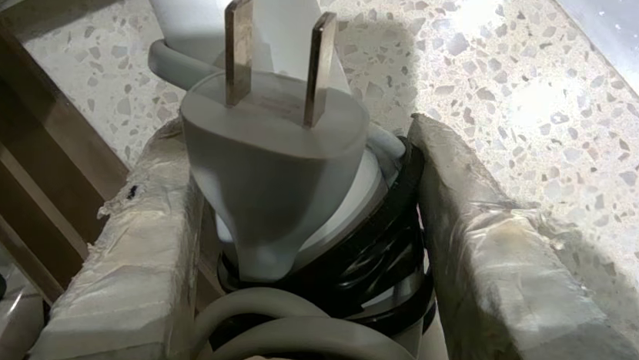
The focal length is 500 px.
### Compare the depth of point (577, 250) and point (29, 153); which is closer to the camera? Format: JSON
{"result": "point (577, 250)"}

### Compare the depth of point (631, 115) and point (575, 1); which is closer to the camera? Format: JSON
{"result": "point (631, 115)"}

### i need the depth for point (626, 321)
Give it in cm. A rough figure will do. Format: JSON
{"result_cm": 16}

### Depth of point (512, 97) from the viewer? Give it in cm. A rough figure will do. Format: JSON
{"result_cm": 15}

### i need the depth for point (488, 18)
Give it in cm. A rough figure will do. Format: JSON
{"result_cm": 15}

